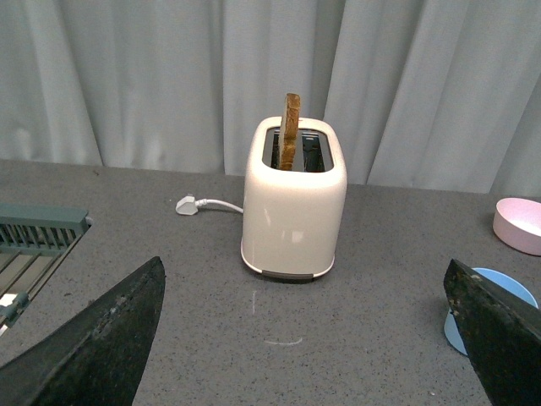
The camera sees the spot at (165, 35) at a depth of 59.3 centimetres.
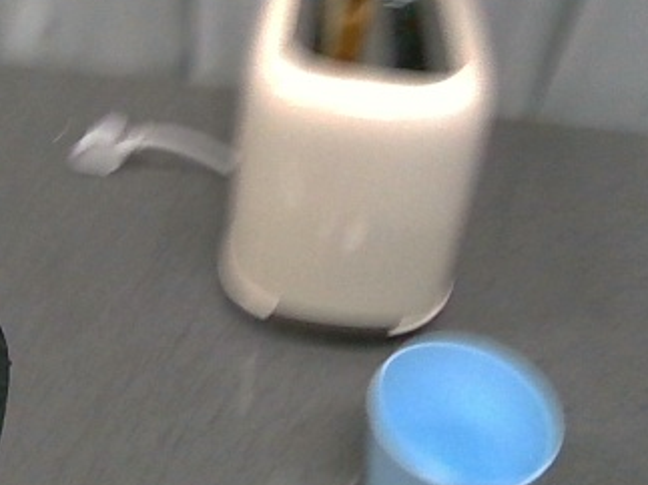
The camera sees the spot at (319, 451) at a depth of 42.7 centimetres.
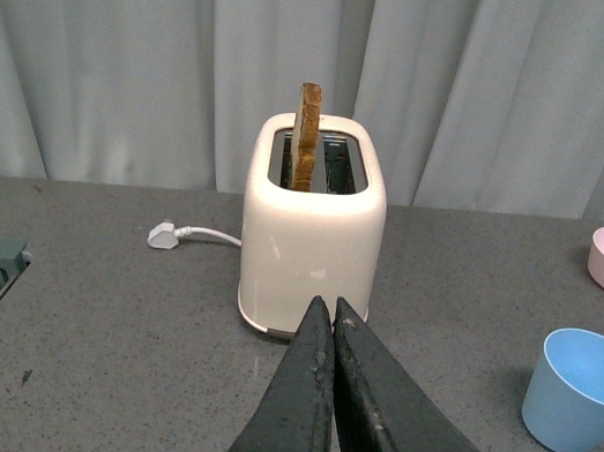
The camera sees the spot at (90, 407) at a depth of 38.6 centimetres.
